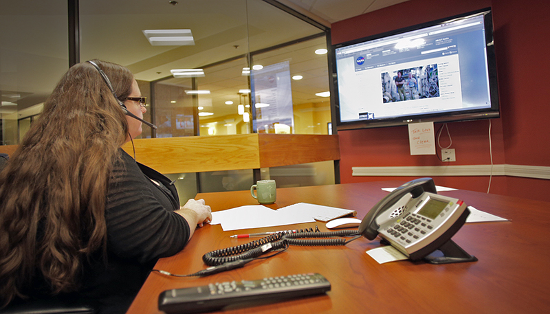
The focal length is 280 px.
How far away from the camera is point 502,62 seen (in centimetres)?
213

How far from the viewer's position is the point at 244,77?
2645 millimetres

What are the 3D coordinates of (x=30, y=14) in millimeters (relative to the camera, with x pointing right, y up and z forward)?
(-1839, 1076, 2074)

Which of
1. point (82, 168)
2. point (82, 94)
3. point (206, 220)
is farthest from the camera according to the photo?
point (206, 220)

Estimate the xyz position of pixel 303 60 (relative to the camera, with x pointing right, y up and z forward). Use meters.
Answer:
(0.32, 1.07, 3.06)

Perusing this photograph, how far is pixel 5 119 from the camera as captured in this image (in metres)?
1.99

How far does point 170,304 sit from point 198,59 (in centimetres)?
280

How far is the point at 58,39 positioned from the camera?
2092mm

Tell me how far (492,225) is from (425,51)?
1.93 meters

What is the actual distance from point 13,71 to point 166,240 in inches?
92.6

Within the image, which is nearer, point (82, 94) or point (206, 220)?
point (82, 94)

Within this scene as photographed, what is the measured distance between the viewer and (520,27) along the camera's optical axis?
6.51 ft

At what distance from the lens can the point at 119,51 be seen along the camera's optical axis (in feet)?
8.80

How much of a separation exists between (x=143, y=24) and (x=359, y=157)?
8.08ft

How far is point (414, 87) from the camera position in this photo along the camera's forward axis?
89.1 inches

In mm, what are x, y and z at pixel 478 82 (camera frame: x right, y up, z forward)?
(1531, 563, 2070)

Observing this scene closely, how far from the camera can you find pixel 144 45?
2727mm

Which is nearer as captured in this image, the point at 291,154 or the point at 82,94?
the point at 82,94

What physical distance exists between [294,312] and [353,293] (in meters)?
0.10

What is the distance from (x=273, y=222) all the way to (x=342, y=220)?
0.21 meters

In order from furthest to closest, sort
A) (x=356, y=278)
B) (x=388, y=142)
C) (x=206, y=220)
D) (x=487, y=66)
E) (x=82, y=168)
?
(x=388, y=142)
(x=487, y=66)
(x=206, y=220)
(x=82, y=168)
(x=356, y=278)

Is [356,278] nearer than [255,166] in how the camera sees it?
Yes

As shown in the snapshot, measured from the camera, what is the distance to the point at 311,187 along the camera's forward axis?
1.50 meters
